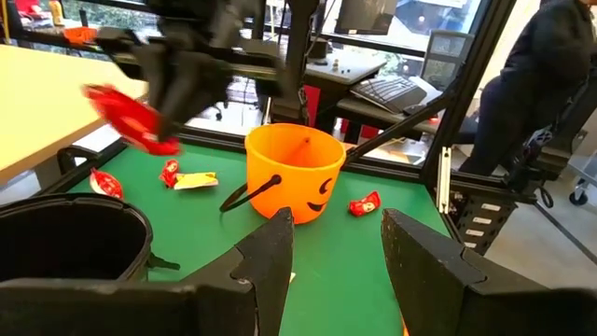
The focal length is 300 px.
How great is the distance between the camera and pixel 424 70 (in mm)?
2816

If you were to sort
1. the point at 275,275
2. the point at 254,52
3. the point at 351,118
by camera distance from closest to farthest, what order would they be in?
1. the point at 275,275
2. the point at 254,52
3. the point at 351,118

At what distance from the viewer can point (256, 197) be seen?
1.697ft

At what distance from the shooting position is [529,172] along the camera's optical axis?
72.5 cm

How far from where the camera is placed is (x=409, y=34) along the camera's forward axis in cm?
315.1

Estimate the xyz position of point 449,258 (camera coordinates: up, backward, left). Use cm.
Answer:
(-2.0, -6.8, -3.3)

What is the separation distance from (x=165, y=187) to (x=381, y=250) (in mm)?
420

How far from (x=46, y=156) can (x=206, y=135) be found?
1.076ft

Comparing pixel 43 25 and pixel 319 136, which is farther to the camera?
pixel 43 25

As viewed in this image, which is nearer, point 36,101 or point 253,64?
point 253,64

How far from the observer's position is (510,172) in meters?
0.775

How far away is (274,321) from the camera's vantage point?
0.078 meters

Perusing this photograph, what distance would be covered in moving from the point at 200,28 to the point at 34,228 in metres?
0.278

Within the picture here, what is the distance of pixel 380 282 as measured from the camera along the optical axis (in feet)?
1.519

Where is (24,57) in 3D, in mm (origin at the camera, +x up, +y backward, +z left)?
(404, -1063, 982)

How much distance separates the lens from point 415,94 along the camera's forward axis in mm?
1203

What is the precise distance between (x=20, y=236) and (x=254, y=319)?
1.262ft

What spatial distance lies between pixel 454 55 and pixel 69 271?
9.951 feet

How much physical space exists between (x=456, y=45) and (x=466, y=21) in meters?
0.715

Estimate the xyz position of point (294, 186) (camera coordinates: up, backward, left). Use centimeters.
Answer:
(-2.4, -47.3, 1.1)

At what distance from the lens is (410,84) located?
4.354ft

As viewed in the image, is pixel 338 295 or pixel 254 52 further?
pixel 338 295

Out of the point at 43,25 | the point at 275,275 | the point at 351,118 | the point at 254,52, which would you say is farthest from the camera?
the point at 43,25
